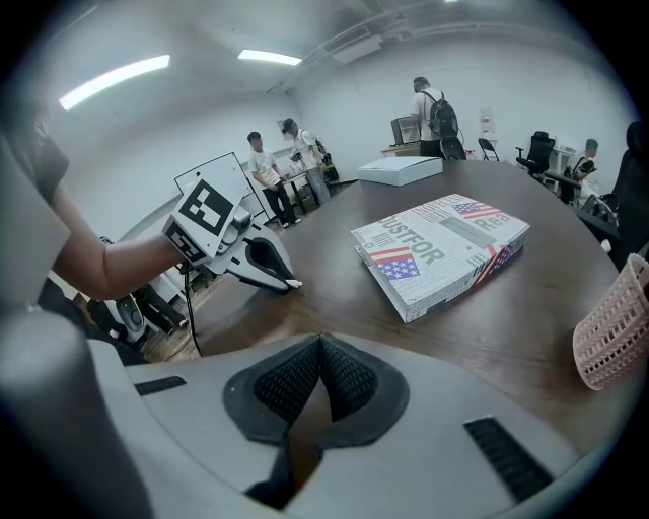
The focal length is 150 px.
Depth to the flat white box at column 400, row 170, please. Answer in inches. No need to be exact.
18in.
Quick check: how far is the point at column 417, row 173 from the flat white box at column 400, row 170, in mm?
83mm.
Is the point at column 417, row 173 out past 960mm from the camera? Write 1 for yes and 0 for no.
0
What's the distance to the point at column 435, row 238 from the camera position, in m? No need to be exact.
0.18m.
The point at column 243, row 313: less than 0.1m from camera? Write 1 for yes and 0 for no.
0
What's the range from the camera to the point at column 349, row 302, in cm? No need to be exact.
20cm.
